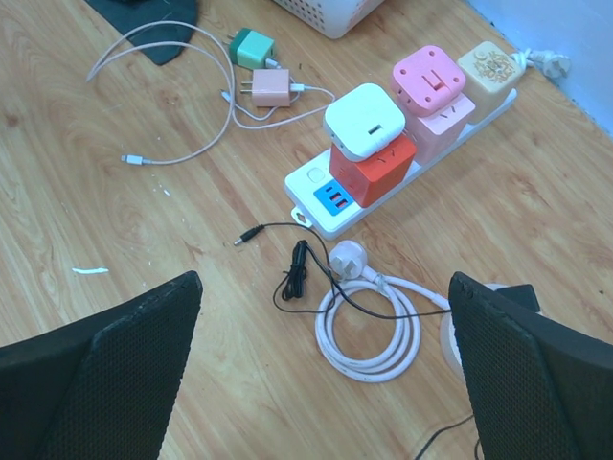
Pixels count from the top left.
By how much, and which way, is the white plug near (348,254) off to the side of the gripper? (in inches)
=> Right: 0.5 inches.
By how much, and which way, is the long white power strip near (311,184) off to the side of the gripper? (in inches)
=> Left: 1.0 inches.
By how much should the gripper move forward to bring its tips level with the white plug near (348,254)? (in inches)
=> 6.2 inches.
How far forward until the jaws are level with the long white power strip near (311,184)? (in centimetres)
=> 22.9 centimetres.
